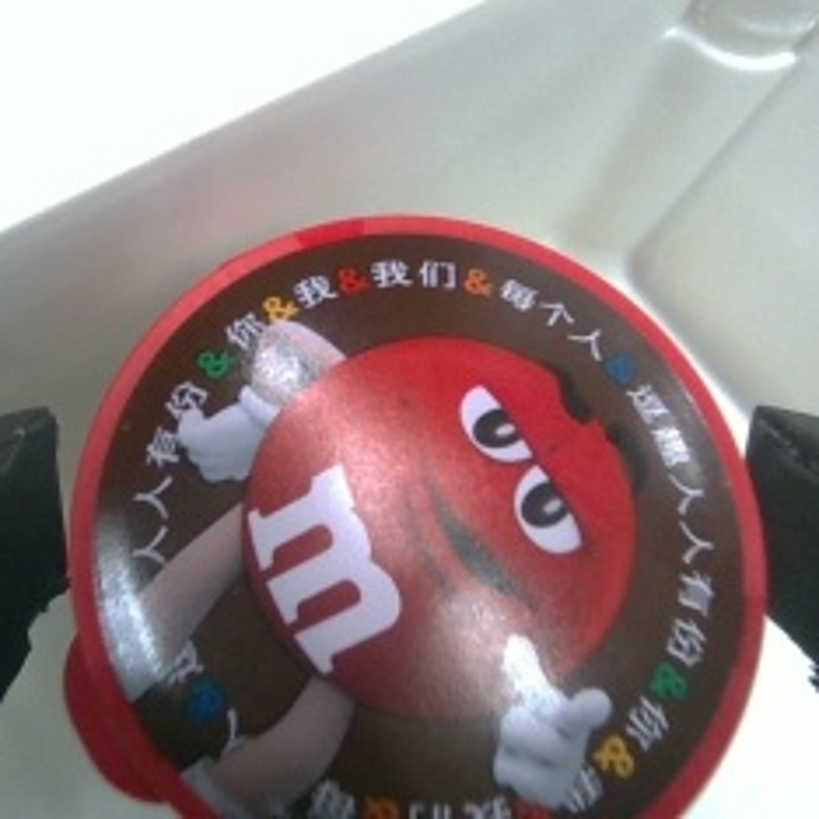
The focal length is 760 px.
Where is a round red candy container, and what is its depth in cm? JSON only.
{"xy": [414, 533], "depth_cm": 6.6}
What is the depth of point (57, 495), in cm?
8.3
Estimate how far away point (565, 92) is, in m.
0.113
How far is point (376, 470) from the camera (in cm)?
6.8
